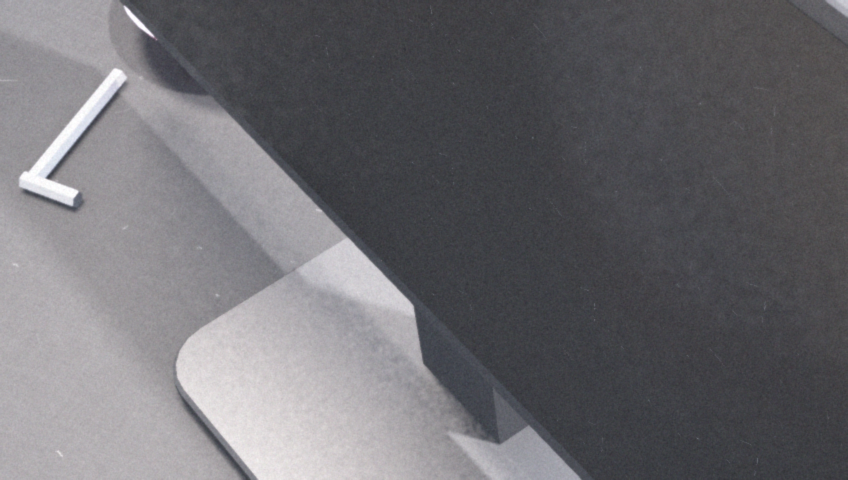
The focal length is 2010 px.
the hex key seen at column 66, row 142 distance from viewpoint - 98.5 centimetres
Distance (point column 613, row 221, the hex key seen at column 66, row 142) - 45.2 centimetres
range to point column 347, row 248 - 92.0 centimetres
point column 234, row 328 compared to point column 670, row 226, nearer - Point column 670, row 226
depth order point column 684, row 77 vs point column 515, row 253 - farther - Point column 515, row 253
point column 753, row 384 observed depth - 57.8 centimetres
camera depth of point column 613, row 221 - 60.0 centimetres
